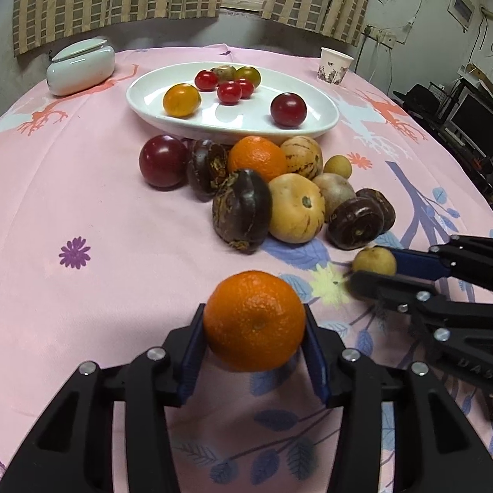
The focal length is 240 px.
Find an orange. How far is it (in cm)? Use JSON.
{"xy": [253, 316], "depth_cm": 9.0}
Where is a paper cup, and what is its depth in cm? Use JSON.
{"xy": [334, 62], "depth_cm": 36.0}
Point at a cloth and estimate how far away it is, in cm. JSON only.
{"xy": [69, 263], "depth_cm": 12.3}
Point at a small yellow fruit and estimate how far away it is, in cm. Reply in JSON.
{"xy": [377, 259], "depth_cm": 13.4}
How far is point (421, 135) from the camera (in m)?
0.35
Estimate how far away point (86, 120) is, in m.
0.21
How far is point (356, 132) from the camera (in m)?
0.30
